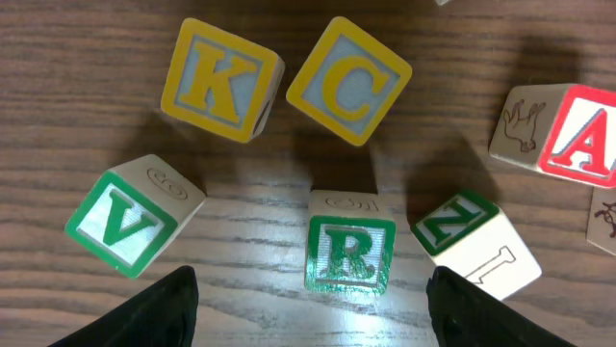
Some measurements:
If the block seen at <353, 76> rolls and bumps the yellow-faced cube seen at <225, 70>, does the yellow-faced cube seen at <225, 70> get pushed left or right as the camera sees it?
Left.
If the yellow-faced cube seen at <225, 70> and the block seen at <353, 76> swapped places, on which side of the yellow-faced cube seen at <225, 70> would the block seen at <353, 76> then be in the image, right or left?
Left.
